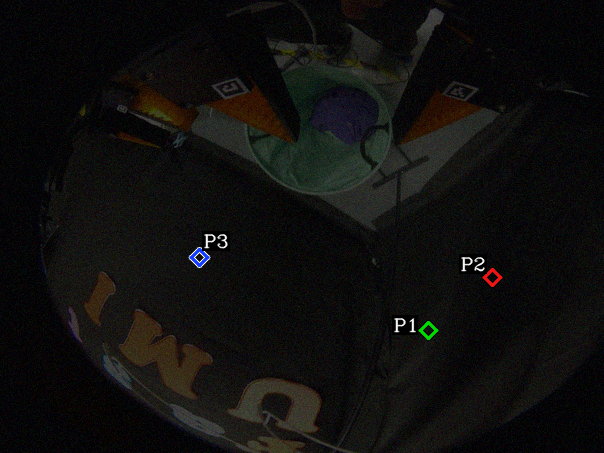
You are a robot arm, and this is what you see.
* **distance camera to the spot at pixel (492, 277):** 0.356 m
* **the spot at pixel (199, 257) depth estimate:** 0.715 m
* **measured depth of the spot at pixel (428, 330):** 0.513 m
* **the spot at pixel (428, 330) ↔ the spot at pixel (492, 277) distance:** 0.317 m
